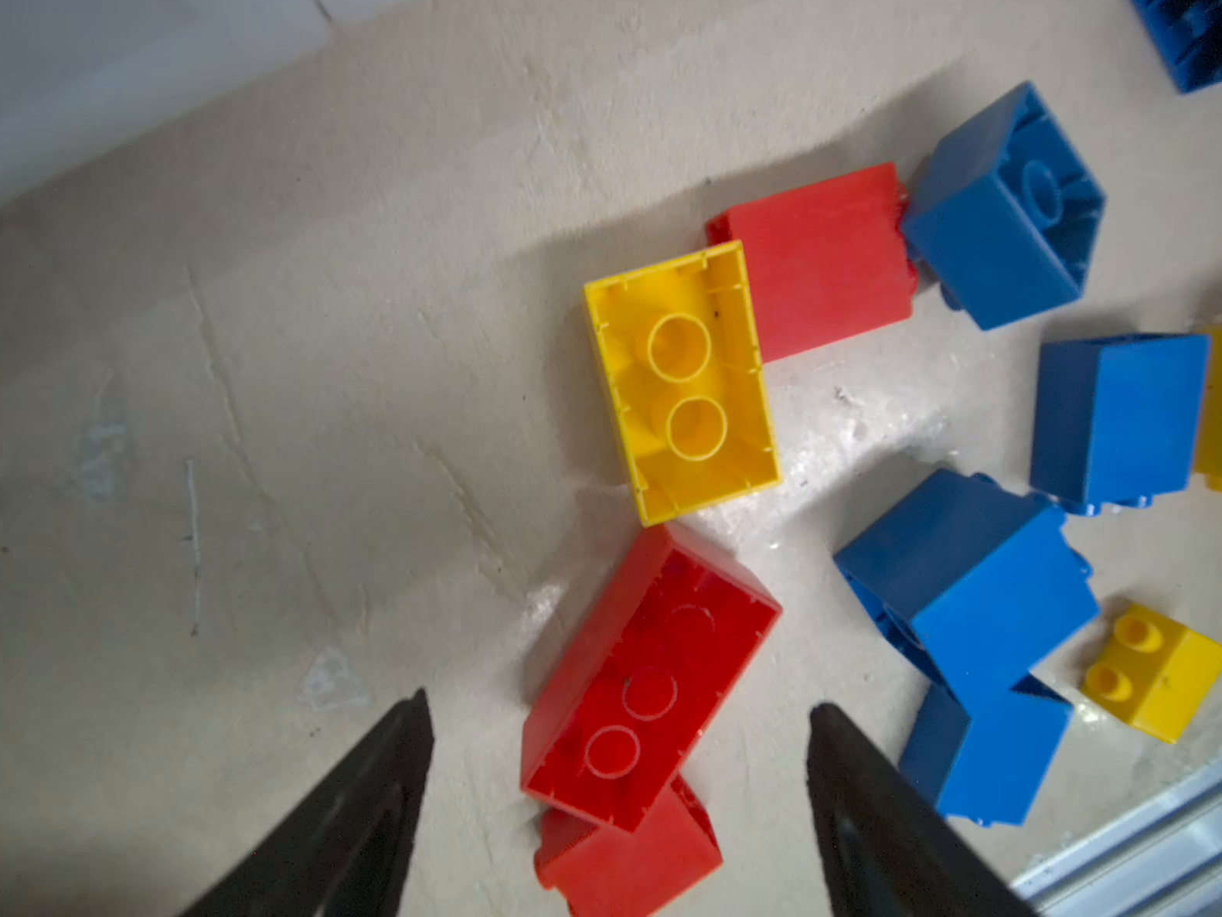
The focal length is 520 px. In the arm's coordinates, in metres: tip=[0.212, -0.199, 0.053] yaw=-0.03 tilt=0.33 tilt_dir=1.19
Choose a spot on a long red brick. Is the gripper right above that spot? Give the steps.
Long red brick: at (648, 679)
Spot straight below the gripper: (602, 657)
Offset right in the picture ≈ 0.010 m
Offset up in the picture ≈ -0.006 m
Picture right, in the arm's axes = (cos(yaw), sin(yaw)) = (cos(-0.03), sin(-0.03)) = (1.000, -0.030)
Picture up, in the arm's axes = (-sin(yaw), cos(yaw)) = (0.030, 1.000)
Move = offset right × picture right + offset up × picture up = 0.010 × (1.000, -0.030) + (-0.006) × (0.030, 1.000) = (0.010, -0.006) m
Target = tip + move = (0.212, -0.199) + (0.010, -0.006) = (0.222, -0.205) m
Distance to move = √(0.010² + (-0.006)²) = 0.012 m
Lined up (within 0.02 m)? 0.012 < 0.02, so yes
